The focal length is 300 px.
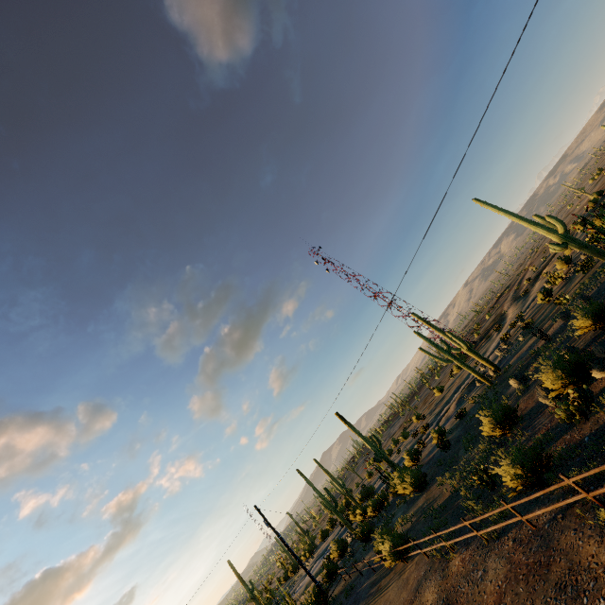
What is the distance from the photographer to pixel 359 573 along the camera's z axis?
2130cm

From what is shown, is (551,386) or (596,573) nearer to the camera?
(596,573)

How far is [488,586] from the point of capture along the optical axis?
912 centimetres

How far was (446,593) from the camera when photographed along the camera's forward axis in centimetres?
1085

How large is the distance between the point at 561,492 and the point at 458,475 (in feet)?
33.1

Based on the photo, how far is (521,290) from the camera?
79.2 metres

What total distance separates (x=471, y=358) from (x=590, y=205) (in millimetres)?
43103

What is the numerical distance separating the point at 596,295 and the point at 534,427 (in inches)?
515

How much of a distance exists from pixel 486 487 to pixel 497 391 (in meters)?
13.6

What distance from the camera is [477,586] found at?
9539 mm

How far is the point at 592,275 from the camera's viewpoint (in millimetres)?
25844

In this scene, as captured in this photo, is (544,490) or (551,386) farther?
(551,386)

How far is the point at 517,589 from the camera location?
8.08m

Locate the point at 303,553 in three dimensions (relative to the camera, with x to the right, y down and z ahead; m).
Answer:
(0.29, 51.29, 61.81)

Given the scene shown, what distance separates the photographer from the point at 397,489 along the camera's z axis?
25.8 meters

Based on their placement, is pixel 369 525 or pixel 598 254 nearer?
pixel 598 254

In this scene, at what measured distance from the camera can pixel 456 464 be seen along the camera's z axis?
21.2 metres

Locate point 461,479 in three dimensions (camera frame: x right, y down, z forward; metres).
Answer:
(9.53, 10.60, 18.09)

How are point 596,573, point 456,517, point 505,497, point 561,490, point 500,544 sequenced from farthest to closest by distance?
1. point 456,517
2. point 505,497
3. point 500,544
4. point 561,490
5. point 596,573

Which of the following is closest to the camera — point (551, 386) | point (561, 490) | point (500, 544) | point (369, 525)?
point (561, 490)

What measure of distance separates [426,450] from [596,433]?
2574cm

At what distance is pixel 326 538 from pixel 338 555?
1495 inches

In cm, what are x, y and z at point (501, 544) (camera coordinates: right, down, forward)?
(662, 807, 1006)
